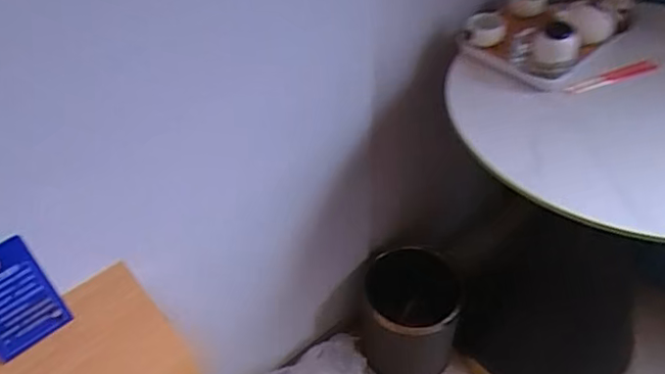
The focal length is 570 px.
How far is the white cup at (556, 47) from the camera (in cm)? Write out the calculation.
Opposite edges: (531, 44), (580, 44)
True span ~ 7.7 cm
Apparent span = 580 - 531 = 49 px
Distance = focal length * true span / apparent span = 570 * 7.7 / 49 = 89.6 cm
